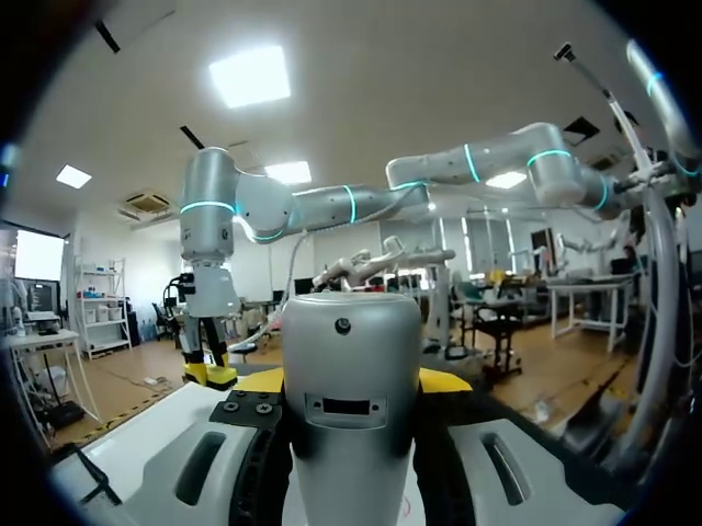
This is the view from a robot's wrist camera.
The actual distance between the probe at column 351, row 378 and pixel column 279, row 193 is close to 38.6 centimetres.
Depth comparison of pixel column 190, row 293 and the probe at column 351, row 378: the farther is pixel column 190, row 293.
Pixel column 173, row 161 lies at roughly 198.4 centimetres from the camera.
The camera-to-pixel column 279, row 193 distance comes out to 38.4 centimetres.
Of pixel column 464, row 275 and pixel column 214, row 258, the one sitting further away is pixel column 464, row 275.
